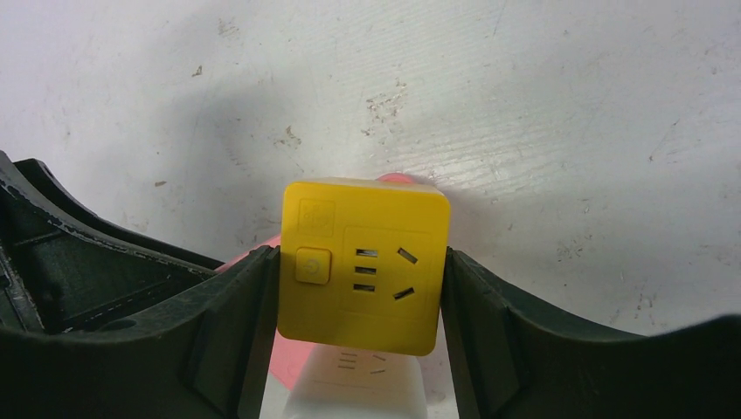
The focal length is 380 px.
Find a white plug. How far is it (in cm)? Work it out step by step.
Position in the image: (358, 384)
Endpoints: (297, 381), (422, 381)
Apparent size = 422 - 297 = 125 px
True size: about 5.5 cm
Distance from the camera = focal length * true size / apparent size = 380 * 5.5 / 125 = 16.7 cm
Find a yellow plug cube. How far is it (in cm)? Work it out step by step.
Position in the image: (363, 240)
Endpoints: (280, 255), (442, 272)
Apparent size = sqrt((442 - 280)^2 + (272 - 255)^2) = 163 px
True size: about 5.7 cm
Distance from the camera = focal length * true size / apparent size = 380 * 5.7 / 163 = 13.3 cm
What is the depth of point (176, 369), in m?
0.067
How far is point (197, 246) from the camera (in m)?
0.287
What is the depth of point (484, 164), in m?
0.206
